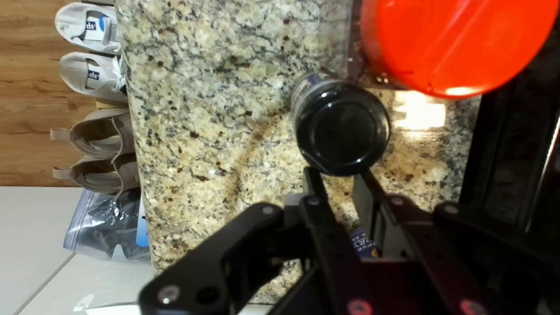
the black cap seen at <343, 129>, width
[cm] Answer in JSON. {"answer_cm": 4.3}
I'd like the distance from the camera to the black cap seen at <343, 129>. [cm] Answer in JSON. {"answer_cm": 14.9}
